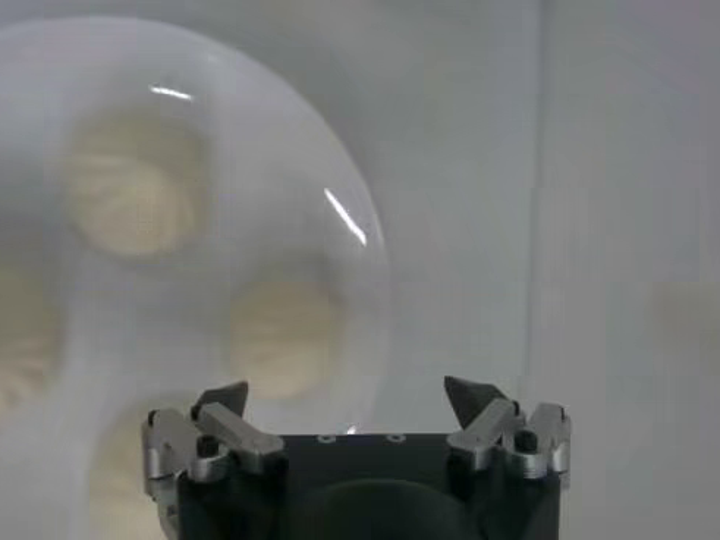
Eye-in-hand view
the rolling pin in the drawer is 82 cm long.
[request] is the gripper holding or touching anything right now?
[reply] it doesn't look like it's holding anything.
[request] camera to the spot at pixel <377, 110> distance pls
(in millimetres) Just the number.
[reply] 387
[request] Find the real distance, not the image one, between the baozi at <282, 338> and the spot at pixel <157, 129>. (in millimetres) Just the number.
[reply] 153
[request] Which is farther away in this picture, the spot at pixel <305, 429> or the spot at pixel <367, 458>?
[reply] spot at pixel <305, 429>
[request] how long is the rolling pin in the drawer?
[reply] it's 82 cm long.
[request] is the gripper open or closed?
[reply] it's open
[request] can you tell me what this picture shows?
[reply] a blurry view from above of a shiny white plate with several pale, pleated buns on it, on a whitish surface, with a robot gripper at the bottom edge.
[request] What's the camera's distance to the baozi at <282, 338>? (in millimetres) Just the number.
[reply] 326
